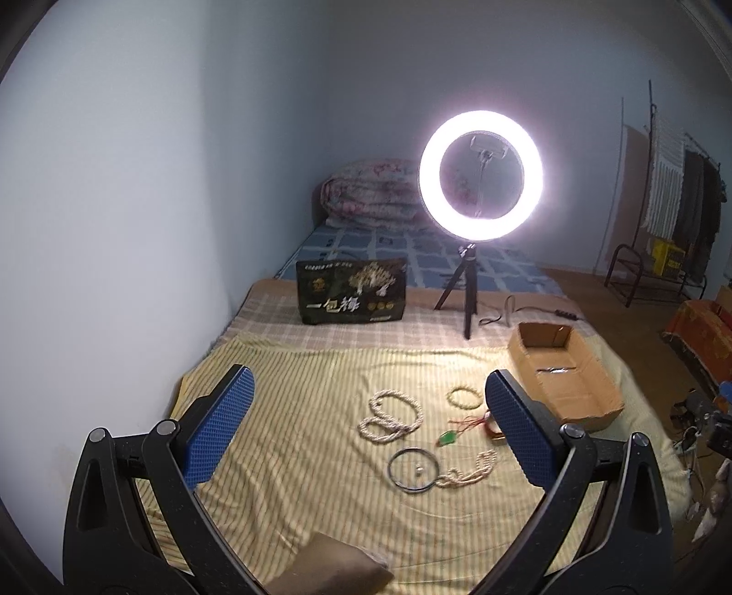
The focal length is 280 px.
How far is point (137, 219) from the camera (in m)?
0.304
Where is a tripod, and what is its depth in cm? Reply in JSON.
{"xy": [466, 265], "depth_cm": 58.8}
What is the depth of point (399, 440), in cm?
37.2
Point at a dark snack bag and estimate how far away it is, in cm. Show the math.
Position in the image: (339, 292)
Endpoints: (298, 292), (405, 289)
Apparent size = √((405 - 298)² + (292 - 289)²) = 107 px
Real size ≈ 23.5 cm
Distance from the camera = focal length × real size / apparent size = 280 × 23.5 / 107 = 61.5 cm
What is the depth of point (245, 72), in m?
0.496
